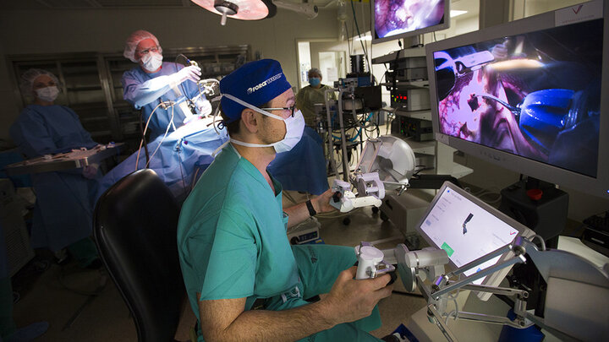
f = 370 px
The distance between the lens and the face mask at column 290, row 128 is 101 centimeters.
